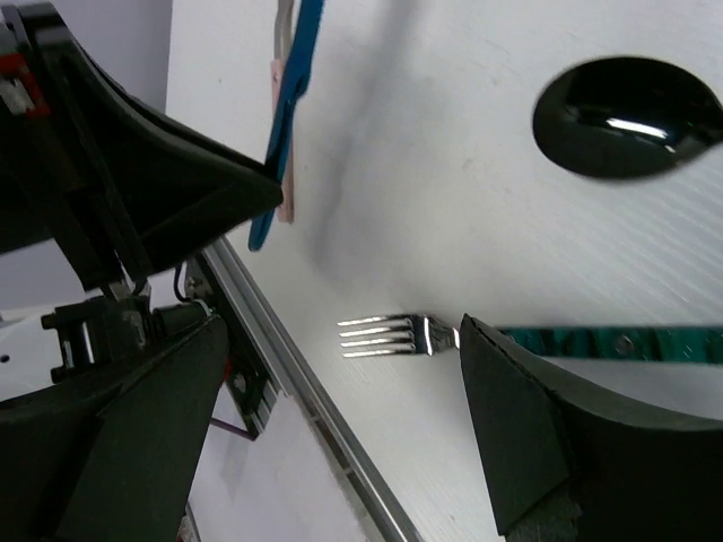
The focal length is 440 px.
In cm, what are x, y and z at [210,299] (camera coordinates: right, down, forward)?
(-16.3, 2.4, 47.6)

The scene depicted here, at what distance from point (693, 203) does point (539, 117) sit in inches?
2.24

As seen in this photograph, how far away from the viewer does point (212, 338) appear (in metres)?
0.134

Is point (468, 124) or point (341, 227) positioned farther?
point (341, 227)

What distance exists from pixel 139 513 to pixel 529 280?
0.534 feet

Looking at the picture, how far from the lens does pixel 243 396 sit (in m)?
0.445

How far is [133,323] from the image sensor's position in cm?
39.6

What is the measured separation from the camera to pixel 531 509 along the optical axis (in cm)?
8.7

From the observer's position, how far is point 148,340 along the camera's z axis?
401 millimetres

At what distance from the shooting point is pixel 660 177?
0.148 meters

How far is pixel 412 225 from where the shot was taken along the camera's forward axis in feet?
0.796

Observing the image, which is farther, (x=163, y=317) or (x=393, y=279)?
(x=163, y=317)

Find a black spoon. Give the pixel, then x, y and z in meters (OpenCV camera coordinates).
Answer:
(627, 120), at (0.084, -0.050, 0.138)

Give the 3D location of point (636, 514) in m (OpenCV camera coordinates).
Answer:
(0.037, 0.032, 0.059)

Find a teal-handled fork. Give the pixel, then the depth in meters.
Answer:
(389, 335), 0.268 meters

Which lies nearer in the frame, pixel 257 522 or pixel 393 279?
pixel 393 279

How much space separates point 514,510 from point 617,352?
0.088 metres

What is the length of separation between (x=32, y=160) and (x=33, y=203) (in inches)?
0.61

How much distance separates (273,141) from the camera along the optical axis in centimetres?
23.1
